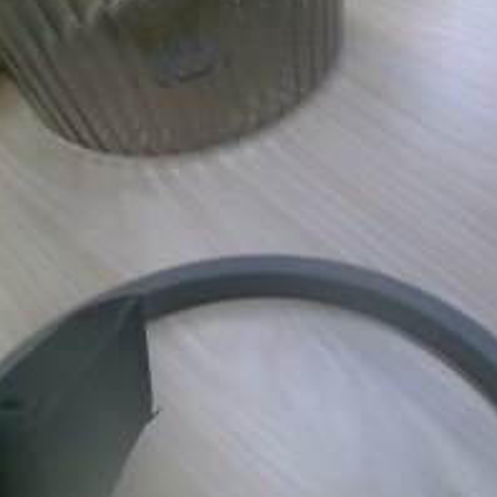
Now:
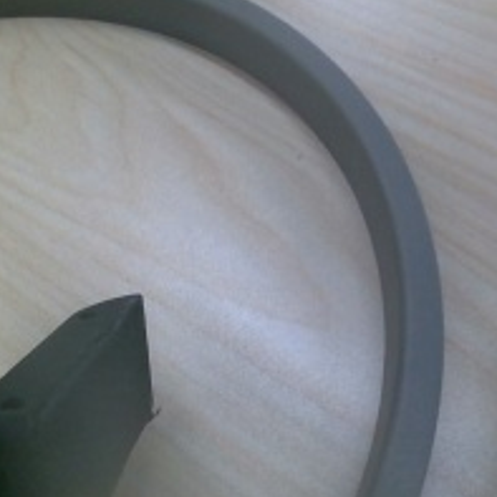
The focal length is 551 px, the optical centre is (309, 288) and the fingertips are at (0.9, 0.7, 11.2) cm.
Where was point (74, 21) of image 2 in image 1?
[318, 305]
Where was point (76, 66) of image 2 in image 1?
[323, 354]
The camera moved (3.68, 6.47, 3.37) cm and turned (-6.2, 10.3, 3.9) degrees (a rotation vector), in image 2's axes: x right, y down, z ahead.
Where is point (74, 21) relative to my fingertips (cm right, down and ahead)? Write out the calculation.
In image 1: (318, 305)
Lens distortion: small
Corrected for the turn = (318, 305) rotated by (6.2, -10.3, -3.9) degrees = (217, 248)
Shift in y = 248 - 21 = 227 px
Pixels from centre = 248 - 288 = -40 px
Depth = (focal length × move down - pixels from centre × move ahead) / shift = (551 × 6.47 - (-40) × 3.37) / 227 = (3564.97 - (-134.8)) / 227 = 3699.77 / 227 = 16.3 cm
Right of the camera = (x - centre x) × depth / focal length = (74 - 309) × 16.3 / 551 = -7.0 cm
Down from the camera = (y - centre y) × depth / focal length = (21 - 288) × 16.3 / 551 = -7.9 cm
Offset = (right, down, depth) - fingertips = (-7.0, -7.9, 16.3) - (0.9, 0.7, 11.2) = (-7.9, -8.6, 5.1) cm
If I closed now, would that point be between the fingertips? no
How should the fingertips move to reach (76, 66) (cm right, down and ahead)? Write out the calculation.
In image 1: (323, 354)
Lens distortion: small
Corrected for the turn = (323, 354) rotated by (6.2, -10.3, -3.9) degrees = (226, 297)
Shift in y = 297 - 66 = 231 px
Pixels from centre = 297 - 288 = 9 px
Depth = (focal length × move down - pixels from centre × move ahead) / shift = (551 × 6.47 - 9 × 3.37) / 231 = (3564.97 - 30.33) / 231 = 3534.64 / 231 = 15.3 cm
Right of the camera = (x - centre x) × depth / focal length = (76 - 309) × 15.3 / 551 = -6.5 cm
Down from the camera = (y - centre y) × depth / focal length = (66 - 288) × 15.3 / 551 = -6.2 cm
Offset = (right, down, depth) - fingertips = (-6.5, -6.2, 15.3) - (0.9, 0.7, 11.2) = (-7.4, -6.9, 4.1) cm
If I closed now, would that point be between the fingertips? no
